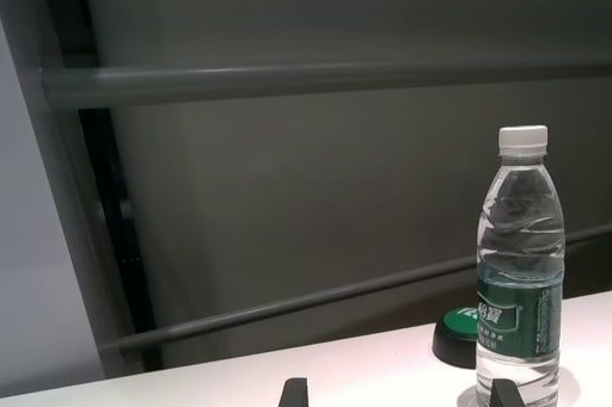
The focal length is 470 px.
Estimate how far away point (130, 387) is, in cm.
46.5
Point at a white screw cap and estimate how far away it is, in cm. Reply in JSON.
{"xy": [520, 141], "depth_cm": 30.2}
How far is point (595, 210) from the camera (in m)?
1.275
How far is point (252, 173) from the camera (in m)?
0.879
